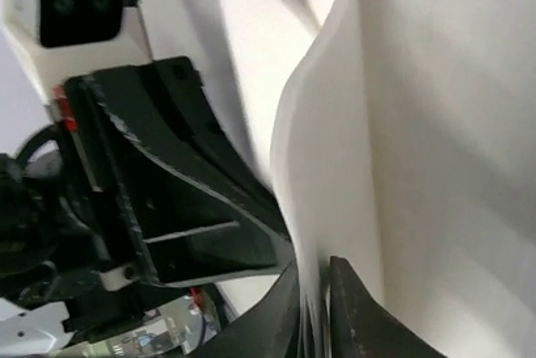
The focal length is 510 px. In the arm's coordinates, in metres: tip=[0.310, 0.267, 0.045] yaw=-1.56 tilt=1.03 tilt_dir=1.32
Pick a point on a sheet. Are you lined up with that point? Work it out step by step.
Sheet: pixel (328, 138)
Going straight down, the gripper lands at: (420, 225)
Error right in the picture ≈ -0.016 m
Error up in the picture ≈ 0.032 m
Picture right, in the arm's axes = (cos(yaw), sin(yaw)) = (cos(-1.56), sin(-1.56)) = (0.011, -1.000)
Picture up, in the arm's axes = (-sin(yaw), cos(yaw)) = (1.000, 0.011)
Move = error right × picture right + error up × picture up = -0.016 × (0.011, -1.000) + 0.032 × (1.000, 0.011) = (0.032, 0.016) m
Target = tip + move = (0.310, 0.267) + (0.032, 0.016) = (0.342, 0.283) m
Distance to move = √(0.032² + 0.016²) = 0.036 m
Lined up (within 0.02 m)? 0.036 ≥ 0.02, so no
